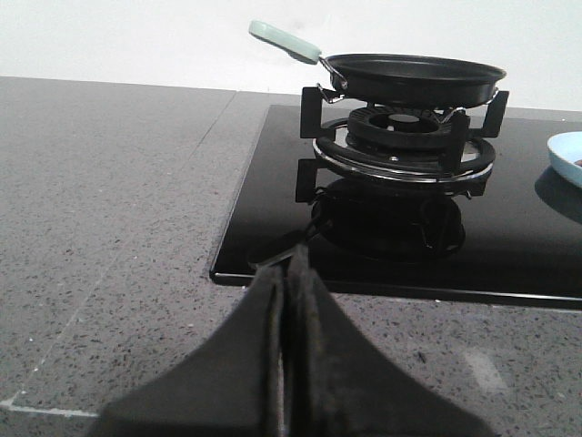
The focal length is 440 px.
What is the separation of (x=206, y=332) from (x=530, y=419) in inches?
5.61

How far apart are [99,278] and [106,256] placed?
0.023 m

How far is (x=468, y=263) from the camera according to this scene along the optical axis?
274mm

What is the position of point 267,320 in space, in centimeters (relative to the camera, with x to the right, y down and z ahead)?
(-0.5, 2.5, 9.0)

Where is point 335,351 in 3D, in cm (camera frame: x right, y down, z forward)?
(0.7, 2.6, 7.6)

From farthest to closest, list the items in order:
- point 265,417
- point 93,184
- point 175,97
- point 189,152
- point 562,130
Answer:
point 175,97 → point 562,130 → point 189,152 → point 93,184 → point 265,417

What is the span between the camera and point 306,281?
0.107 m

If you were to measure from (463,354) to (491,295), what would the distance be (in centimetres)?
5.2

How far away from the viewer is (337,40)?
26.71 inches

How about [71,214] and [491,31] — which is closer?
[71,214]

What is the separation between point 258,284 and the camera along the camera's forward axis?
0.109 m

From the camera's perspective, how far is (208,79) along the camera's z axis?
27.99 inches

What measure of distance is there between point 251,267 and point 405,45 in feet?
1.751

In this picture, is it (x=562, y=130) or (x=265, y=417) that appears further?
(x=562, y=130)

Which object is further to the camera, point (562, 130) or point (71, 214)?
point (562, 130)

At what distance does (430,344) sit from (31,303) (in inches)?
7.88

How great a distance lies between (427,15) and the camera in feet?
2.159

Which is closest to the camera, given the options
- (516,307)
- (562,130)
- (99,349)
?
(99,349)

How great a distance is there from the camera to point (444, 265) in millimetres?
270

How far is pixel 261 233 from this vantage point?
0.969 feet

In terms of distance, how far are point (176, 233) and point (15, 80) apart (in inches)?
22.60

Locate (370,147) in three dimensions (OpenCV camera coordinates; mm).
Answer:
(74, -48, 417)

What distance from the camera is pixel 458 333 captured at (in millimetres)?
223
